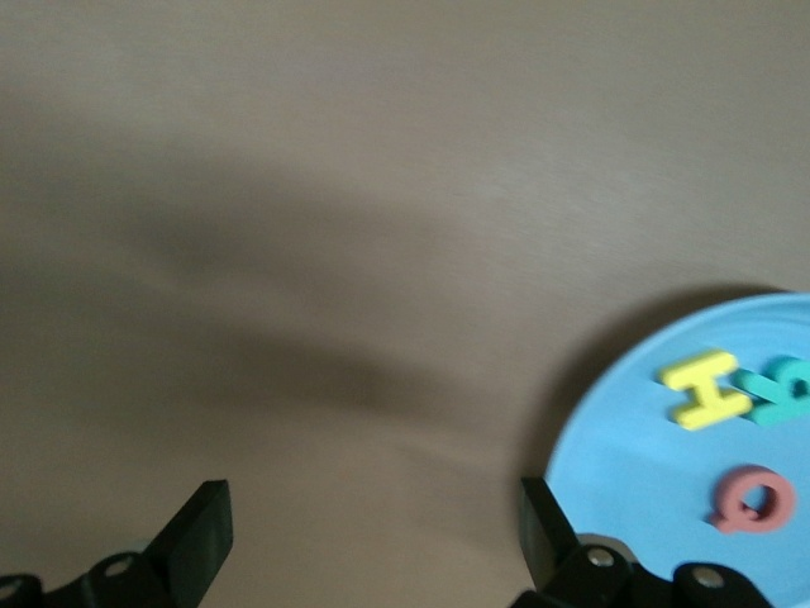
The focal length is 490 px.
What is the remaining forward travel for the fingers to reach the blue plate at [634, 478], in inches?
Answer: 2.5
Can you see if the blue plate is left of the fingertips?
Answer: no
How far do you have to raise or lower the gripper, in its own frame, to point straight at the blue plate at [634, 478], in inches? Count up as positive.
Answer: -1.2
